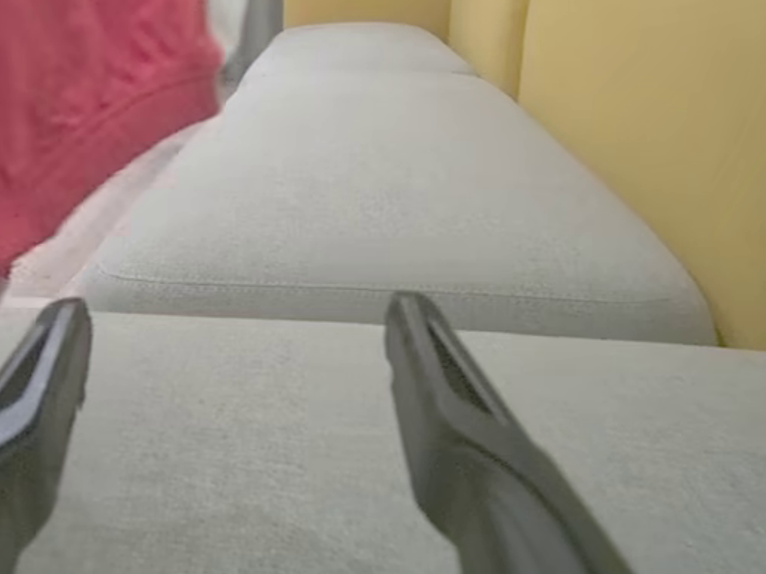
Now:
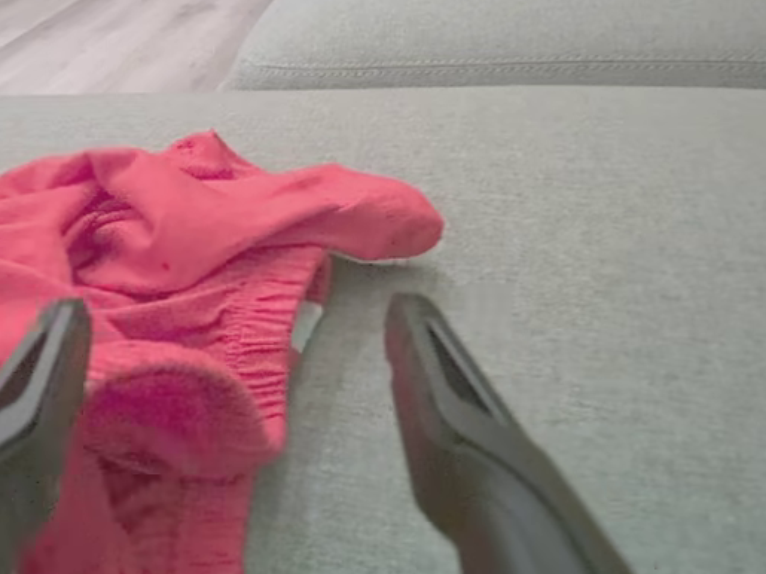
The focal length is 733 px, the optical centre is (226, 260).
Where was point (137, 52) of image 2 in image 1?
hidden
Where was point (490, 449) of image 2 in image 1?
on the gripper
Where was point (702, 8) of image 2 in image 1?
[496, 245]
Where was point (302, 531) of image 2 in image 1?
out of view
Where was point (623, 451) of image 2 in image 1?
out of view
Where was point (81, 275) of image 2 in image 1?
out of view
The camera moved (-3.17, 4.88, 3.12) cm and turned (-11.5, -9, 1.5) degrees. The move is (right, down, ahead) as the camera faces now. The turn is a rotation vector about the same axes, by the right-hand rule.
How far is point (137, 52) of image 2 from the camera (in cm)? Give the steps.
Match in image 1: hidden, so can't triangulate
Depth by eye ≈ 178.7 cm
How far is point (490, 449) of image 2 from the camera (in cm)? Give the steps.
Match in image 1: it moves with the camera, so can't triangulate
Depth by eye ≈ 7.9 cm
